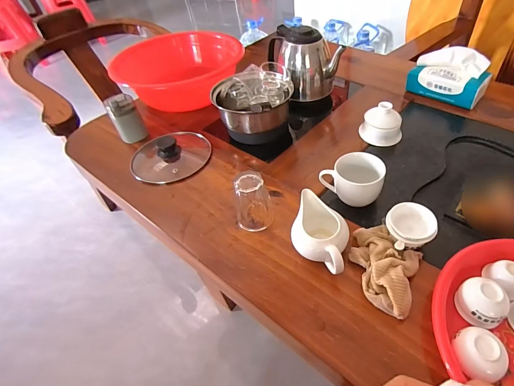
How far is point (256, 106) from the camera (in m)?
0.58
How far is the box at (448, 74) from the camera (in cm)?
69.7
